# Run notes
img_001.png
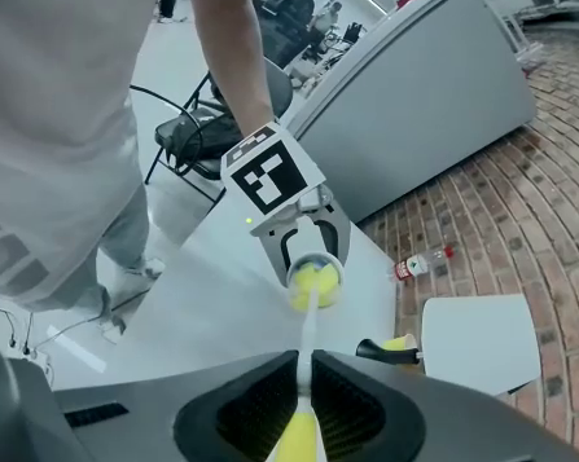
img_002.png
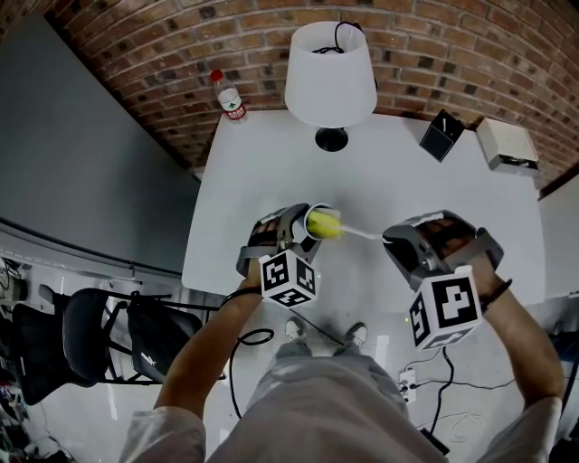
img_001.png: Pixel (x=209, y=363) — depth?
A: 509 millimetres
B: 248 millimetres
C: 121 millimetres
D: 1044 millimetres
B

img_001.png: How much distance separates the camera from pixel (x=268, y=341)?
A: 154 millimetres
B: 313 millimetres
B

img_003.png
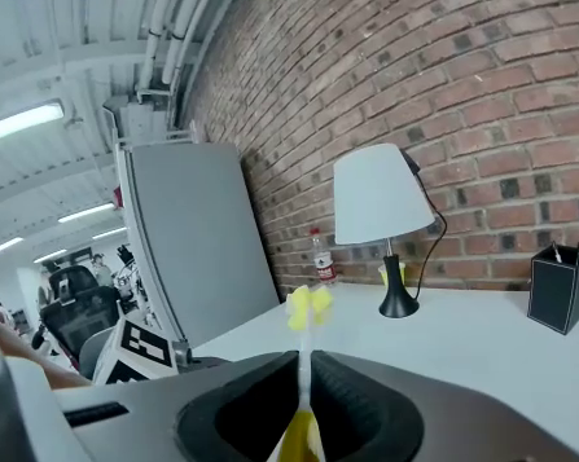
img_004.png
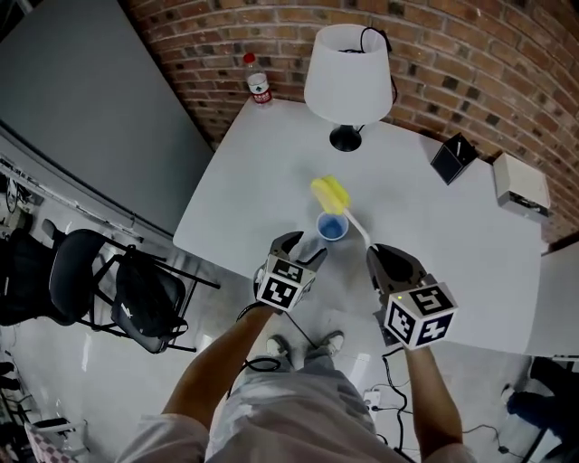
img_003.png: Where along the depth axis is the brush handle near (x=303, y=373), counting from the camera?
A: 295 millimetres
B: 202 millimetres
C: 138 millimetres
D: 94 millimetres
D

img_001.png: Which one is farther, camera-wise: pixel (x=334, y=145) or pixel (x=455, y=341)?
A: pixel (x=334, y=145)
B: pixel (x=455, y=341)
A

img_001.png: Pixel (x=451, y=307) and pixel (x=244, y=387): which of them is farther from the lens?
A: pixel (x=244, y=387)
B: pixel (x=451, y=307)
B

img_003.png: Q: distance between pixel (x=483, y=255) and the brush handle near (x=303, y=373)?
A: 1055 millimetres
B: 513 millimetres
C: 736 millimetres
B

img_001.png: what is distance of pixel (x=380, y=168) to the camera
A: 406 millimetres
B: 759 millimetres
B

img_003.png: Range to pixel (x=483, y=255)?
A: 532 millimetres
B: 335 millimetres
B

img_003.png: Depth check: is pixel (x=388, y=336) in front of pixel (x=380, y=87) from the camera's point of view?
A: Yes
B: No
A

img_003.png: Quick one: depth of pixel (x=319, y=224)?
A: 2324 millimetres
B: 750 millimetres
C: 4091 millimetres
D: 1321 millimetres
B

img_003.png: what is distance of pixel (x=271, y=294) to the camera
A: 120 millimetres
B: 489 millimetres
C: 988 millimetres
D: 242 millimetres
C

